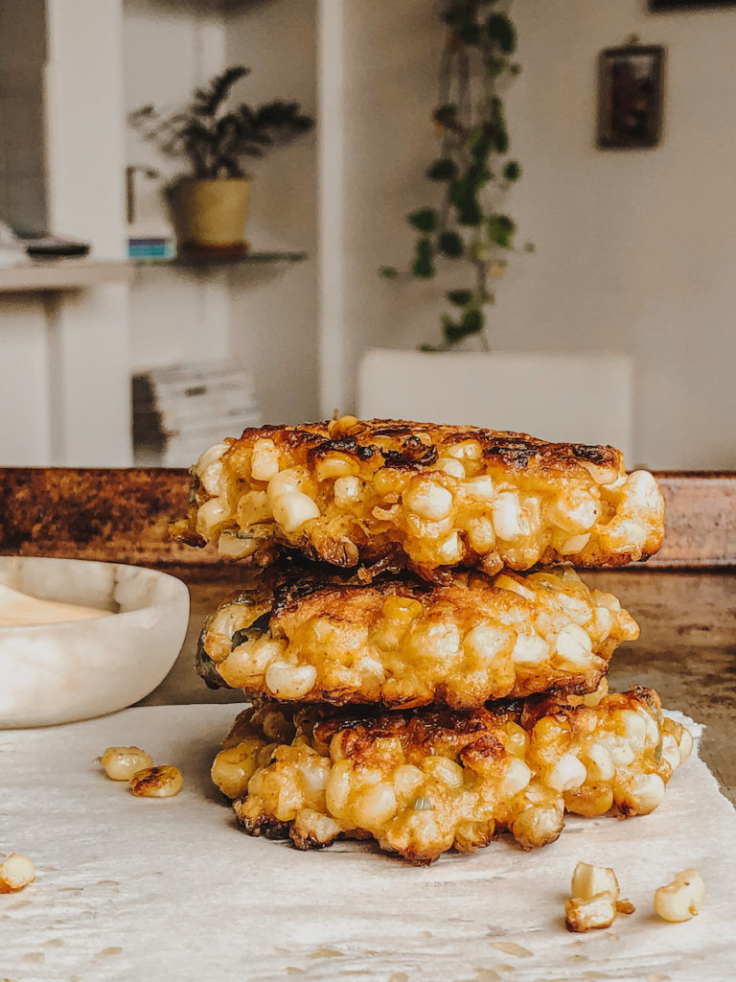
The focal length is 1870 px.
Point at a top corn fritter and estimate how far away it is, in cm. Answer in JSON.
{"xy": [421, 499], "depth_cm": 31.8}
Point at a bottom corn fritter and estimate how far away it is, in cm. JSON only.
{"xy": [448, 769], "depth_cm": 32.9}
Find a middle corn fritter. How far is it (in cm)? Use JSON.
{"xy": [416, 640], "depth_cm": 32.0}
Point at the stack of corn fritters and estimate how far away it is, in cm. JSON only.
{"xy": [425, 632], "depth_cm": 32.0}
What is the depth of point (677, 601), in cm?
48.9
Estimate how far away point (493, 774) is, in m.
0.329
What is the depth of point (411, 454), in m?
0.330
